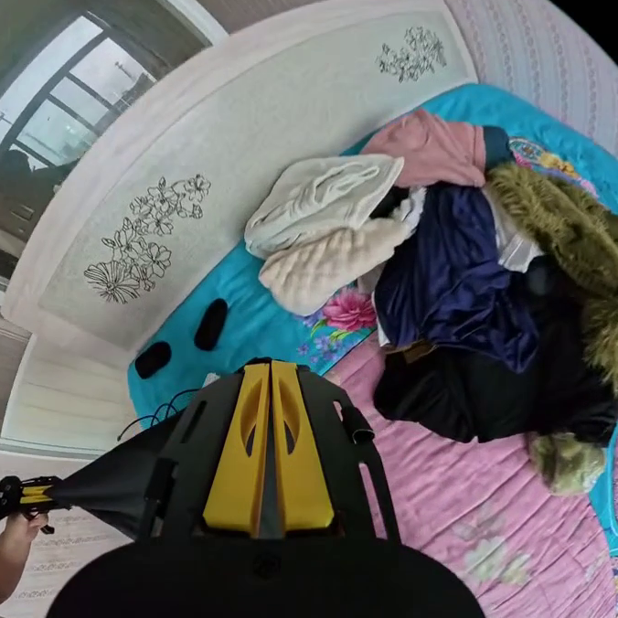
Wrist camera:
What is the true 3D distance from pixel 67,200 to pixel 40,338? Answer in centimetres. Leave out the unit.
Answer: 57.6
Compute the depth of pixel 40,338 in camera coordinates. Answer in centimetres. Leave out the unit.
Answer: 66.1
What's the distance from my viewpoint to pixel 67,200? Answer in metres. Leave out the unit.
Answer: 0.539
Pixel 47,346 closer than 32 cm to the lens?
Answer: No
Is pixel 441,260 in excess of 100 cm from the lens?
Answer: No
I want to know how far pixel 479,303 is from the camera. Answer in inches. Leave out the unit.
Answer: 19.4
